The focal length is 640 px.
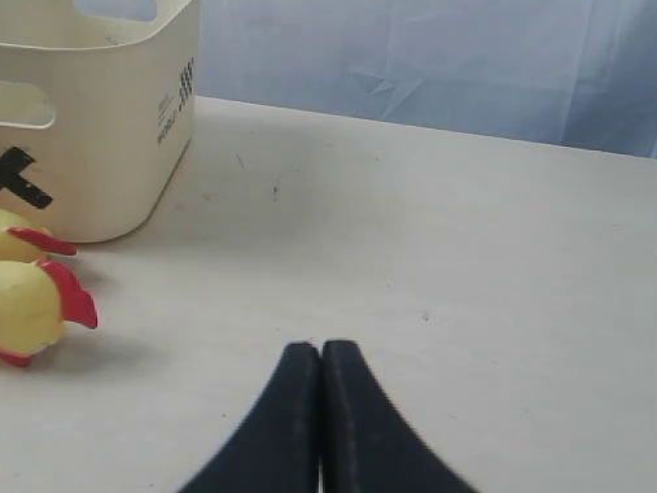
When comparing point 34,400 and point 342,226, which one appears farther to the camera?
point 342,226

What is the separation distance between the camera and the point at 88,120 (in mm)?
389

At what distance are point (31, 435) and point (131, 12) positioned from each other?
1.362ft

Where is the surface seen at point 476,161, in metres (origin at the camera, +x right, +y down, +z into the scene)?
(0.142, -0.082, 0.612)

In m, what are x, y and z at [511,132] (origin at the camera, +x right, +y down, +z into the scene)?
(0.226, -0.140, 0.789)

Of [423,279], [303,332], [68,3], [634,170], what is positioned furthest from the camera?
[634,170]

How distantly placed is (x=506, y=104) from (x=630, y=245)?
0.309 m

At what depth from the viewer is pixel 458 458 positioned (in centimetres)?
33.3

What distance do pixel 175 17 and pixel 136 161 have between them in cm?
10.5

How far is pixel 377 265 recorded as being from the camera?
461 mm

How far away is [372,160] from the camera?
59.4 centimetres

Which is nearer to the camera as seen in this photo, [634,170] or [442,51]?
[634,170]

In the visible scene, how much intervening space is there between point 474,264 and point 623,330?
0.106 metres

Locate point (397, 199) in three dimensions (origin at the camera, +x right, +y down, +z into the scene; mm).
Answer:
(58, -40, 541)

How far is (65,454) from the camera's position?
12.31 inches

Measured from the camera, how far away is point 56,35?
579mm

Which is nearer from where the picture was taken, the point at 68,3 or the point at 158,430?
the point at 158,430

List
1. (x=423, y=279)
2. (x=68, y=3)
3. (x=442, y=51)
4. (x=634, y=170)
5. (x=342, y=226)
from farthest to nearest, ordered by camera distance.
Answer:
(x=442, y=51)
(x=634, y=170)
(x=68, y=3)
(x=342, y=226)
(x=423, y=279)

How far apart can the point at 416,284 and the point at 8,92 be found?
0.378 metres

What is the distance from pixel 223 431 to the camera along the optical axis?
1.090 ft

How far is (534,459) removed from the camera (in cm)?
33.8

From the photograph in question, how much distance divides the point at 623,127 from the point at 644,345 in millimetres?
430

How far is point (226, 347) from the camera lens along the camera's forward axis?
380 millimetres
